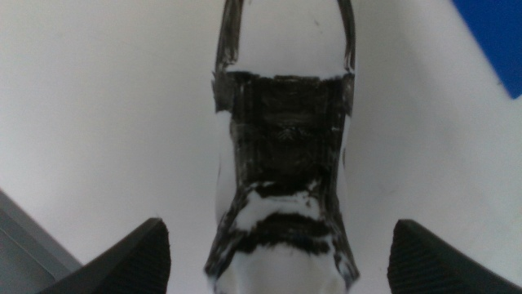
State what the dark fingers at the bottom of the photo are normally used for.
They are used for grasping and holding objects.
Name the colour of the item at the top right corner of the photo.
Blue
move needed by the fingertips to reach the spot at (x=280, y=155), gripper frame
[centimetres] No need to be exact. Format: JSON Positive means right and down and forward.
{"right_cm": 0, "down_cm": -3, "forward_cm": 0}
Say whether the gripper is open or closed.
Open
